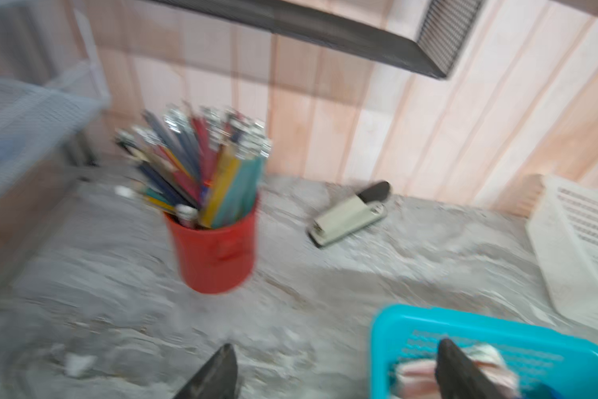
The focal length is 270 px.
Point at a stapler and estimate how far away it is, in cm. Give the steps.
Pixel: (361, 210)
Opposite edges: (309, 235), (388, 196)
Size in the image = √((388 - 309)² + (235 - 196)²) = 88 px
Physical size ≈ 14.2 cm
Distance from the camera = focal length · physical size / size in the image = 270 · 14.2 / 88 = 43.6 cm
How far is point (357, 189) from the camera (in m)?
0.51
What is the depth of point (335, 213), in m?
0.40
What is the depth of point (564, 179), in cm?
50.8
